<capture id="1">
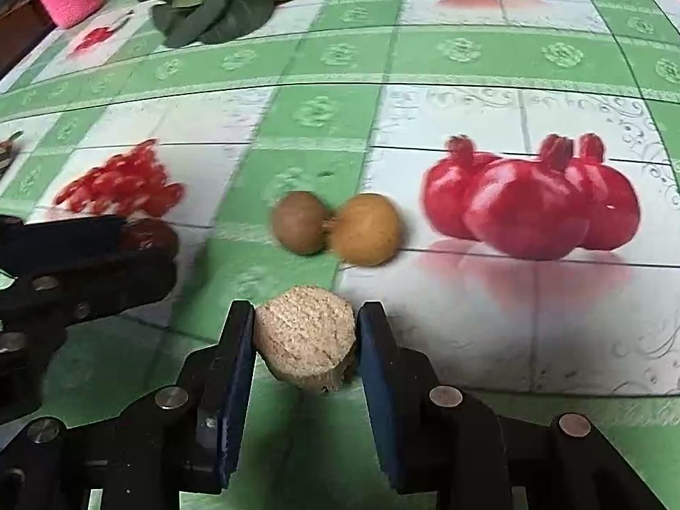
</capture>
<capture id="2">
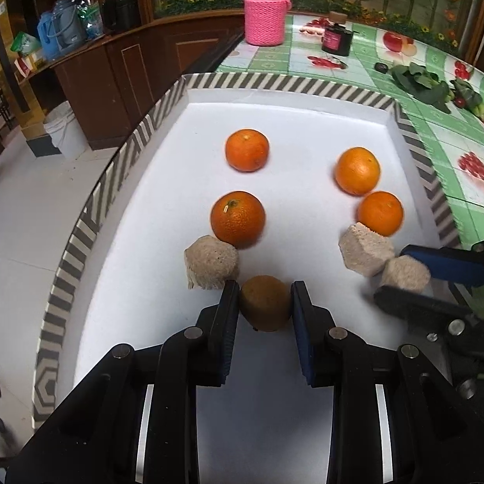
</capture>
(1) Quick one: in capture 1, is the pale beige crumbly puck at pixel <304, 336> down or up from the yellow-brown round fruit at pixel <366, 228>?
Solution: down
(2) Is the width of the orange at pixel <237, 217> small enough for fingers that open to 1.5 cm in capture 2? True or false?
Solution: false
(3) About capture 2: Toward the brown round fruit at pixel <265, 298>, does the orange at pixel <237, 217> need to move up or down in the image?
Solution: down
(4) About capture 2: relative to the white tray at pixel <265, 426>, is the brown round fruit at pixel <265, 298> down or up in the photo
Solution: up
